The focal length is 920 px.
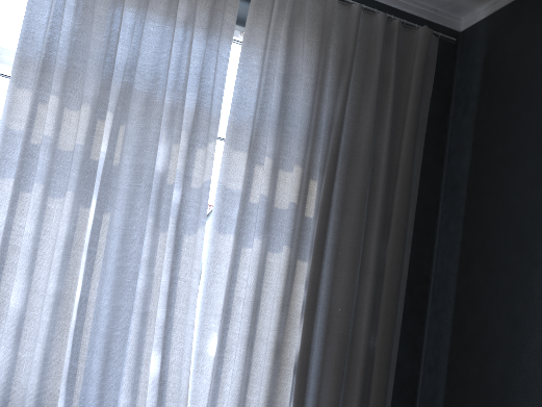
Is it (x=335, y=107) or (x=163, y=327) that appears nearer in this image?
(x=163, y=327)

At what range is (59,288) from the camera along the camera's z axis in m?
3.36

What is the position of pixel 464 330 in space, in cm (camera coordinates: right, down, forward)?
(83, 55, 400)

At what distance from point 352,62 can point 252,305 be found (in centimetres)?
116

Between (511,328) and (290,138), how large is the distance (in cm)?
118

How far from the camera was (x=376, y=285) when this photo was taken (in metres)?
3.92

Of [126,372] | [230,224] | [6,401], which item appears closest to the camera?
[6,401]

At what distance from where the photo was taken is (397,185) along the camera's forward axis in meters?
4.08

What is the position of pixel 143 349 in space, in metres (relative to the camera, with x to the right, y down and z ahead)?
(-0.48, 0.55, 3.41)

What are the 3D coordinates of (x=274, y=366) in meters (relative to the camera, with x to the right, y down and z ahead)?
(0.01, 0.66, 3.70)

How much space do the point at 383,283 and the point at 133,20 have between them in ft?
4.94

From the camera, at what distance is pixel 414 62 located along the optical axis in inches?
167

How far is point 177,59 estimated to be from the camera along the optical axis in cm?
377

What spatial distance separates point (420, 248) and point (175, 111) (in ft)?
4.53

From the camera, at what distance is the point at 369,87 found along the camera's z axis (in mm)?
4132

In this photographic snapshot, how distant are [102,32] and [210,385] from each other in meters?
1.45

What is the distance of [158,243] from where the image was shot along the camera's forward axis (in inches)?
139

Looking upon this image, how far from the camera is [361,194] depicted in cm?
399

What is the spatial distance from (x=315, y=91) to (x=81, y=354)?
5.02 ft

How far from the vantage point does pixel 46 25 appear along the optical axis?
3.57 meters

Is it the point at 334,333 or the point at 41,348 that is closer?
the point at 41,348

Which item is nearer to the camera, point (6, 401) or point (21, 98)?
point (6, 401)

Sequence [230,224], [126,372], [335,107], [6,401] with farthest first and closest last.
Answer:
[335,107] → [230,224] → [126,372] → [6,401]
